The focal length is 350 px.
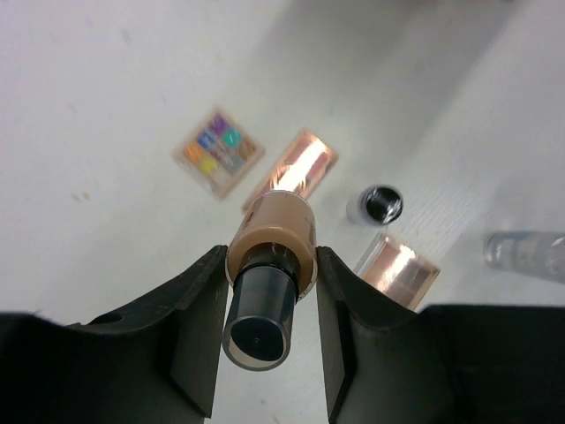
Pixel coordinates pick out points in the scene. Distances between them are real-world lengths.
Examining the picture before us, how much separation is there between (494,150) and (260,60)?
26.2 cm

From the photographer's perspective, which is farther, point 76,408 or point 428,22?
point 428,22

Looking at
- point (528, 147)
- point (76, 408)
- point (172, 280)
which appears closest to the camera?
point (76, 408)

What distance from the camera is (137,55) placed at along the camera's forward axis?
372 mm

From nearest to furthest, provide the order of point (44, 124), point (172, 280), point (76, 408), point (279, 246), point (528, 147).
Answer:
1. point (76, 408)
2. point (172, 280)
3. point (279, 246)
4. point (528, 147)
5. point (44, 124)

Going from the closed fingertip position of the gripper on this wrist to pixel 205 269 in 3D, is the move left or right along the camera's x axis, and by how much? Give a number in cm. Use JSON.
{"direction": "left", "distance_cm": 2.0}

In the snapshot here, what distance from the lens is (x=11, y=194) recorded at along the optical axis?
37.2 cm

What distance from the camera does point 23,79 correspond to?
1.236 feet

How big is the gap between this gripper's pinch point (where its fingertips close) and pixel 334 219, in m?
0.215

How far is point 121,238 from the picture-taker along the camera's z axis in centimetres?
36.5

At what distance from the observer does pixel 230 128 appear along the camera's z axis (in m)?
0.362

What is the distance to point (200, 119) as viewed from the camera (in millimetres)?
365

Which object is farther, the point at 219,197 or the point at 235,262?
the point at 219,197

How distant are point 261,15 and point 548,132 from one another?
324 millimetres

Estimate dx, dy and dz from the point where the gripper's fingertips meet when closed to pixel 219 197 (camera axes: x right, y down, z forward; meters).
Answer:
(-0.062, -0.036, 0.211)

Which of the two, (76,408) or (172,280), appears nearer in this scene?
(76,408)

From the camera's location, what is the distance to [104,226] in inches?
14.42

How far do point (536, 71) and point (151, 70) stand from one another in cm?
40.6

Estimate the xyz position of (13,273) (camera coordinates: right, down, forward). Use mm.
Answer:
(-293, 61, 368)

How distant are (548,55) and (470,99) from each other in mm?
92

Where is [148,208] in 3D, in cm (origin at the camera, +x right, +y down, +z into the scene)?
(-14.4, -0.8, 36.5)

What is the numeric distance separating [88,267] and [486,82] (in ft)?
1.518

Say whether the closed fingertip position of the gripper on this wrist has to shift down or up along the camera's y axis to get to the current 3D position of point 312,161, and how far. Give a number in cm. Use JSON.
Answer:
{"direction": "up", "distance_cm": 7.4}

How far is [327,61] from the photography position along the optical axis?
0.363 m

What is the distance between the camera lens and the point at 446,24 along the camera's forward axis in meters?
0.360

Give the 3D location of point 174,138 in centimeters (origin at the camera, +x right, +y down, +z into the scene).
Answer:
(-11.8, -8.4, 36.7)

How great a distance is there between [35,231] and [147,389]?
395 mm
